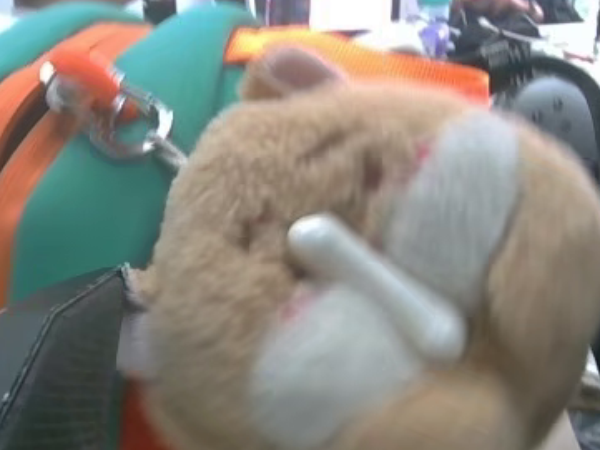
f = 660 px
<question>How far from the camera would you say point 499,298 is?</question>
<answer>83 mm</answer>
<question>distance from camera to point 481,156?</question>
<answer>88 mm</answer>
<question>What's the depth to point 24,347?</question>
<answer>68 mm</answer>
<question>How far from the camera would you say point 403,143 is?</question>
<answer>91 mm</answer>
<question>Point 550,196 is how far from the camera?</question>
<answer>87 mm</answer>
